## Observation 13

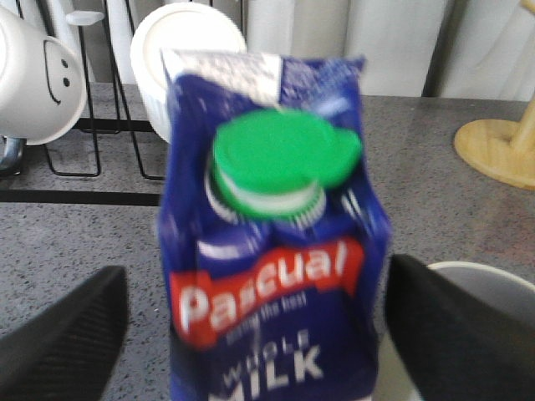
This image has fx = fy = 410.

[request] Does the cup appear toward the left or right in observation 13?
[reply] left
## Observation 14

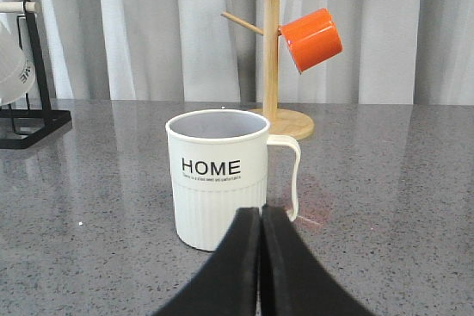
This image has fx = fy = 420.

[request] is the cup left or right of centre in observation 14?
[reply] right
